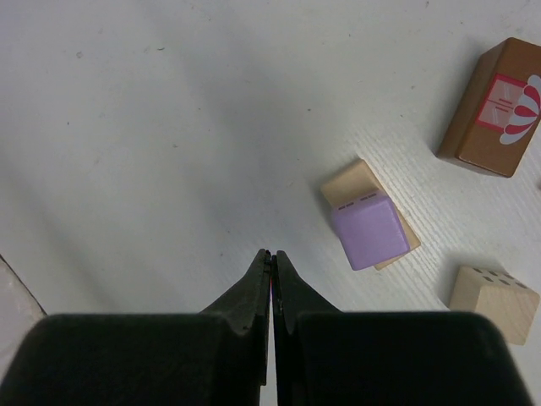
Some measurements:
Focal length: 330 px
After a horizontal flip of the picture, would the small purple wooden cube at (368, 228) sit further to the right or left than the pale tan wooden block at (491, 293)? right
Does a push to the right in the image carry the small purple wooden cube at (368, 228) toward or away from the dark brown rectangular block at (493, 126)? toward
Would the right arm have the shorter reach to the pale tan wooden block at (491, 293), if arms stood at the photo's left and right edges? yes
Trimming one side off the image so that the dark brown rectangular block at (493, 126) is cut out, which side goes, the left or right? right
